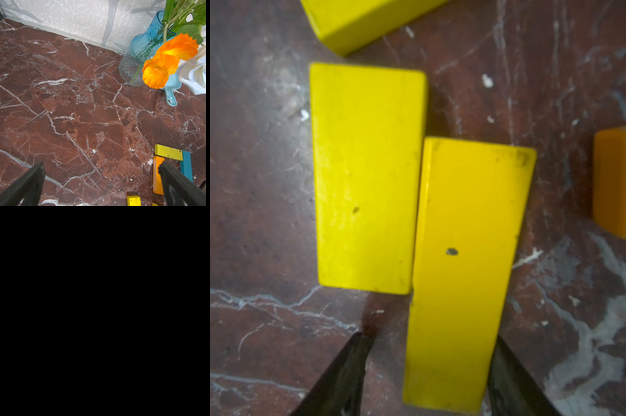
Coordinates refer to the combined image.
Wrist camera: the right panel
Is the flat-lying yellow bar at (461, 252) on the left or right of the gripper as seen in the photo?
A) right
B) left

A) right

